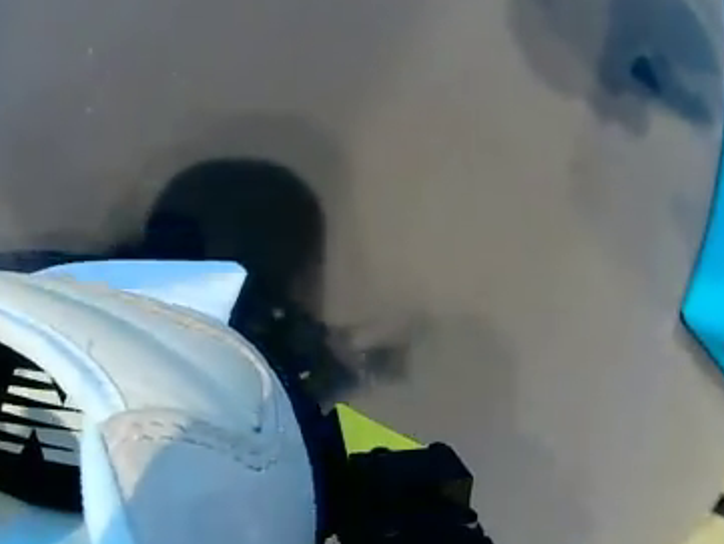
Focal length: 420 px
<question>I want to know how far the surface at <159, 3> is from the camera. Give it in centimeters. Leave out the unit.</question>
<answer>14</answer>
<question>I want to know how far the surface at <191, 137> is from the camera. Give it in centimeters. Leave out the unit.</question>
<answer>15</answer>
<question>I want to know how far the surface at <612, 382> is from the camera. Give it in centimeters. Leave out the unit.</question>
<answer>22</answer>
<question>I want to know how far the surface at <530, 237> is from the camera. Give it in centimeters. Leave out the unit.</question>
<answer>19</answer>
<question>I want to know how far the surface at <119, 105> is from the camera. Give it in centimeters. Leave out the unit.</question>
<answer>14</answer>
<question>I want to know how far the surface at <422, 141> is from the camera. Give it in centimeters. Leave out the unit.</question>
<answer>17</answer>
